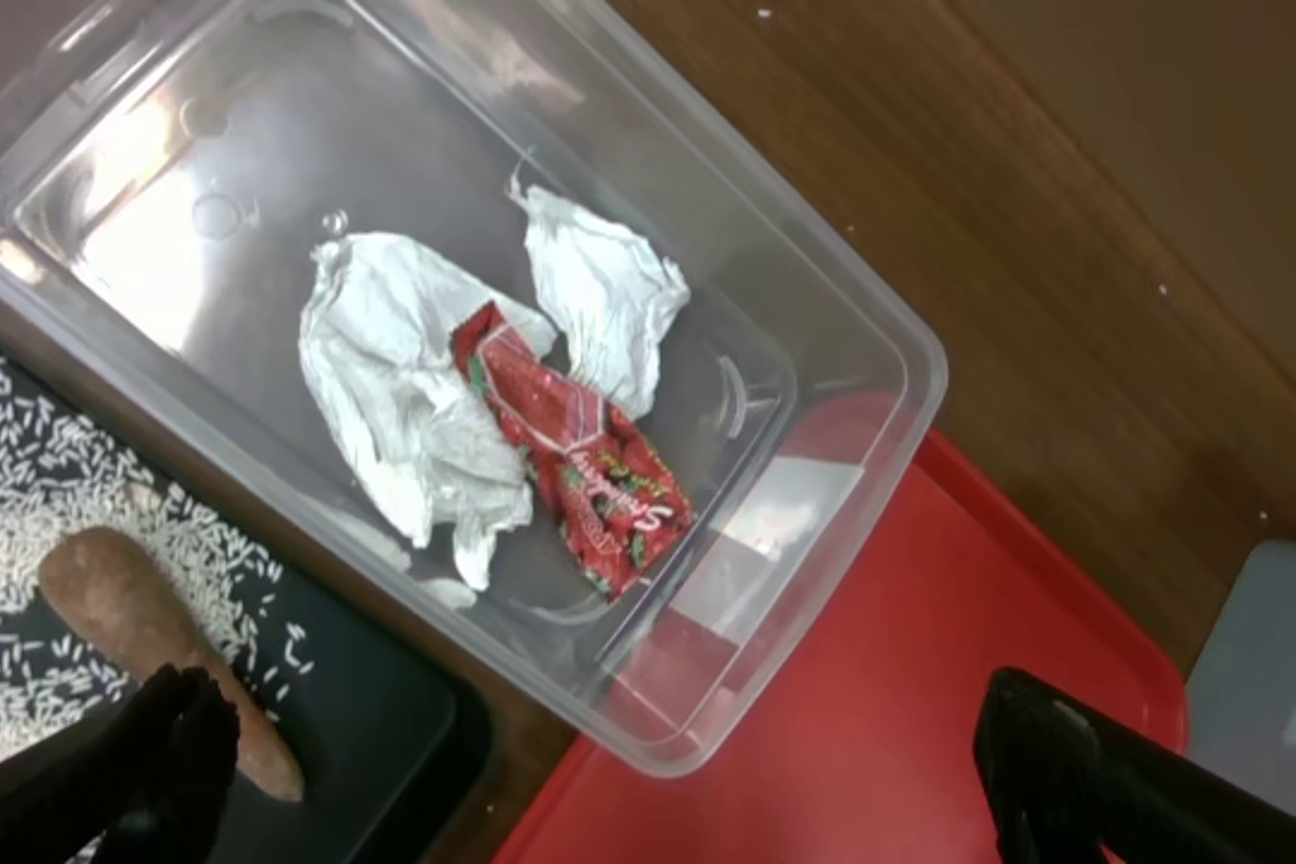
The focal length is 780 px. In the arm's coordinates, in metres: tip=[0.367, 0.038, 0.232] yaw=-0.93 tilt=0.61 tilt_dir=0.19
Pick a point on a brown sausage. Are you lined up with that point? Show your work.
Brown sausage: at (106, 589)
Spot straight below the gripper: (432, 561)
Error right in the picture: about -0.112 m
Error up in the picture: about -0.006 m
Picture right, in the arm's axes = (cos(yaw), sin(yaw)) = (cos(-0.93), sin(-0.93)) = (0.598, -0.802)
Picture up, in the arm's axes = (-sin(yaw), cos(yaw)) = (0.802, 0.598)
Move = error right * picture right + error up * picture up = -0.112 * (0.598, -0.802) + (-0.006) * (0.802, 0.598) = (-0.072, 0.086) m
Goal = tip + move = (0.367, 0.038) + (-0.072, 0.086) = (0.295, 0.124) m
Length of the move = sqrt((-0.072)^2 + 0.086^2) = 0.112 m
Lined up (within 0.02 m)? 0.112 >= 0.02, so no
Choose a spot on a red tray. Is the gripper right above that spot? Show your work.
Red tray: at (836, 781)
Spot straight below the gripper: (432, 561)
Error right in the picture: about 0.197 m
Error up in the picture: about -0.108 m
Picture right, in the arm's axes = (cos(yaw), sin(yaw)) = (cos(-0.93), sin(-0.93)) = (0.598, -0.802)
Picture up, in the arm's axes = (-sin(yaw), cos(yaw)) = (0.802, 0.598)
Move = error right * picture right + error up * picture up = 0.197 * (0.598, -0.802) + (-0.108) * (0.802, 0.598) = (0.031, -0.223) m
Goal = tip + move = (0.367, 0.038) + (0.031, -0.223) = (0.398, -0.185) m
Length of the move = sqrt(0.031^2 + (-0.223)^2) = 0.225 m
Lined up (within 0.02 m)? 0.225 >= 0.02, so no
